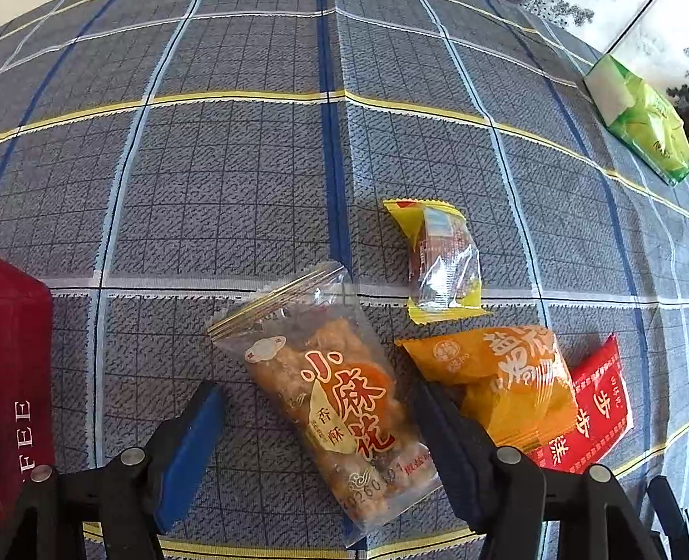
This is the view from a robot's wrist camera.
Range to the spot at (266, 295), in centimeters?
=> That's 12.5 cm.
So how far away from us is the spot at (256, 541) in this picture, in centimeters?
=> 10.0 cm.
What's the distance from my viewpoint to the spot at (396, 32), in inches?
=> Looks like 8.3 in.
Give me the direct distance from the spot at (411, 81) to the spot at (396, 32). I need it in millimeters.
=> About 67 mm.
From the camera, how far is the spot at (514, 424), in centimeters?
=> That's 10.1 cm.
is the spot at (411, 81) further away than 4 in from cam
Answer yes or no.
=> yes
